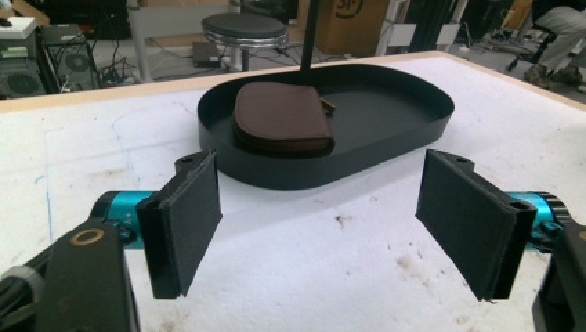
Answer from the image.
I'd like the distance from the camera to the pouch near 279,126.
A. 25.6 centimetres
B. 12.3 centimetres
A
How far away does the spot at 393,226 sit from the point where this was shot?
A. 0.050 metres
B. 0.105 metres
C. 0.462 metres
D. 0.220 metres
D
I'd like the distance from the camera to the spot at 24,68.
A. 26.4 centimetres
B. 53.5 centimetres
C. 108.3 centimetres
C
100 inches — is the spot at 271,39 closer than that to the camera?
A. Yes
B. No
A
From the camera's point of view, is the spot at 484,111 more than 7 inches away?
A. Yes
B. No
A
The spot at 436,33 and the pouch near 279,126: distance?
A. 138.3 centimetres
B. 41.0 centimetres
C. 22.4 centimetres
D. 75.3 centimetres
A
